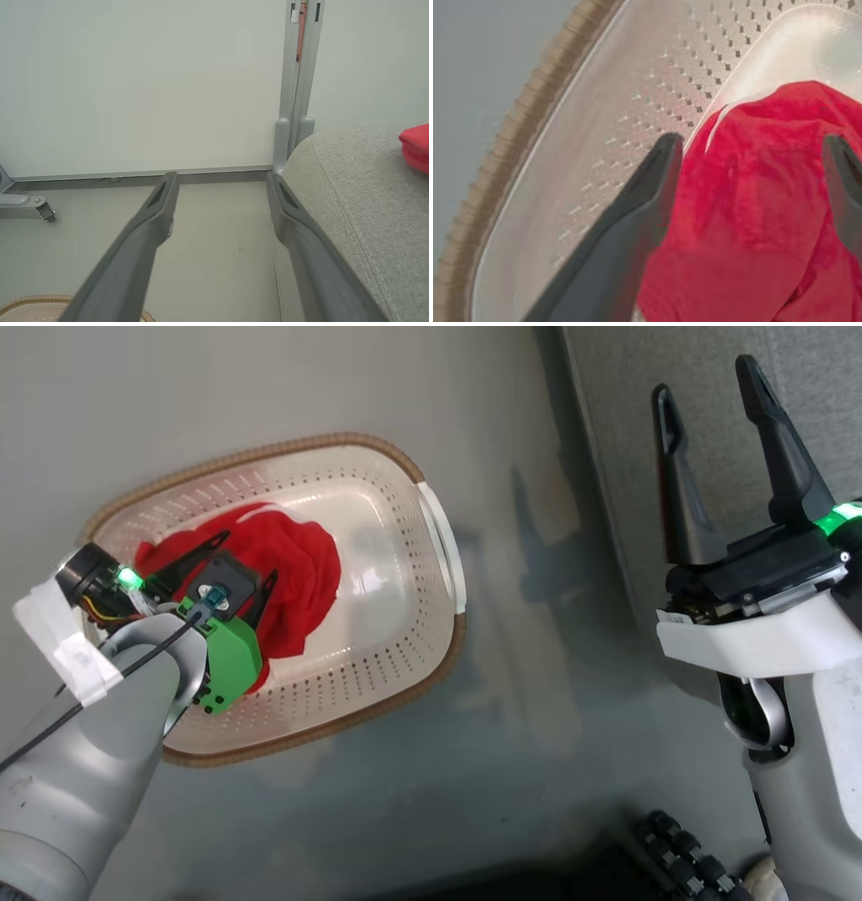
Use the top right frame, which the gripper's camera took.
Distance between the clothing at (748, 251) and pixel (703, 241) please Best guess: 2.9 centimetres.
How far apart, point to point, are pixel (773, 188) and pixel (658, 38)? Around 10.7 centimetres, point to point.
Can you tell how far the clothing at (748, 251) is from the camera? That's 20.4 centimetres.
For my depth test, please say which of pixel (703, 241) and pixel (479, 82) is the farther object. Pixel (479, 82).
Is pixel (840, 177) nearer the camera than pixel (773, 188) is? yes
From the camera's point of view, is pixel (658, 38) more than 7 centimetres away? yes
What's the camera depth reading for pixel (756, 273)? 20.1 centimetres or so.
